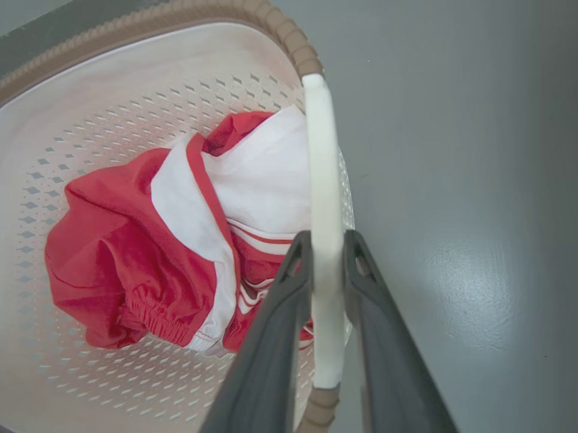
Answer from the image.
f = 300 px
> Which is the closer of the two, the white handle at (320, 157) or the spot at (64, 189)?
the white handle at (320, 157)
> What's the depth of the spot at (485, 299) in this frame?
roughly 0.198m
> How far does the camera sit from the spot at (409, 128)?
roughly 0.230m
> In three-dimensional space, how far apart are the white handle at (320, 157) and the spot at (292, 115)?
roughly 0.116m
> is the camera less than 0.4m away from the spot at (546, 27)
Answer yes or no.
yes
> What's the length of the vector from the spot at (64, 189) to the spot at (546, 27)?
roughly 0.422m
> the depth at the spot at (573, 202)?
roughly 0.181m
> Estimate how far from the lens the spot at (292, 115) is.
roughly 0.203m
